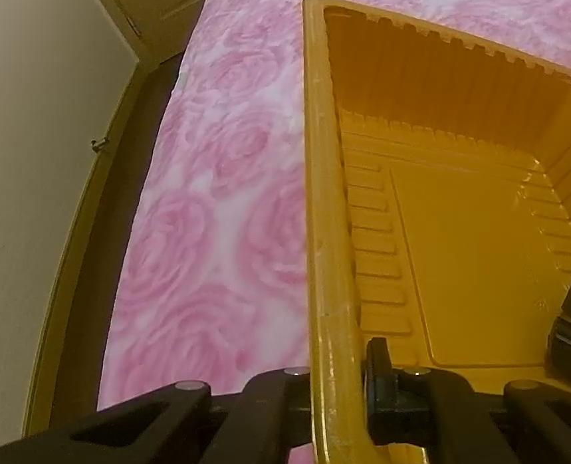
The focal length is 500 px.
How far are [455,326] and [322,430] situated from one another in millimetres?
119

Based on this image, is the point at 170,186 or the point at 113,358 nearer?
the point at 113,358

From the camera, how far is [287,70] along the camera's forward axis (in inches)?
20.85

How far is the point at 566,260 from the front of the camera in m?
0.239

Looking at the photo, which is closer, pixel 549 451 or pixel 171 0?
pixel 549 451

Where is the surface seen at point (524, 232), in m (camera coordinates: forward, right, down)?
(0.249, 0.129, 0.000)

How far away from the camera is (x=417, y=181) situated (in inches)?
10.30

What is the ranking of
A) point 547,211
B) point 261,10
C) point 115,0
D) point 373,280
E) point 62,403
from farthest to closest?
point 115,0
point 62,403
point 261,10
point 547,211
point 373,280

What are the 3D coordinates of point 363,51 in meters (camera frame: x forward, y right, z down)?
(0.268, 0.042, -0.103)

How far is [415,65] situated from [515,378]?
18.5cm

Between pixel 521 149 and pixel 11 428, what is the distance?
1275 mm

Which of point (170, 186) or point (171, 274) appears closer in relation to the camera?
point (171, 274)

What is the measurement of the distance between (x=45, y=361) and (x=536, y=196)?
1.345m

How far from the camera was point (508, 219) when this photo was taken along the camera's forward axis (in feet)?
0.836

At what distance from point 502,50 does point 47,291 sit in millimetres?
1407

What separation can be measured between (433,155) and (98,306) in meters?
1.315

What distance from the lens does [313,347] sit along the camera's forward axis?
0.117 metres

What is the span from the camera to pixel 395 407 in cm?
9.6

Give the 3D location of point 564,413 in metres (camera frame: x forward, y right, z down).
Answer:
(0.070, 0.046, 0.031)

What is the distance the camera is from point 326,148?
166 millimetres

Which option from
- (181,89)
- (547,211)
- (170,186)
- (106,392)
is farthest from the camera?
(181,89)

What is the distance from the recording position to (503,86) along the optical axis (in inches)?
11.17

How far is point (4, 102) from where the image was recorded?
4.458 ft
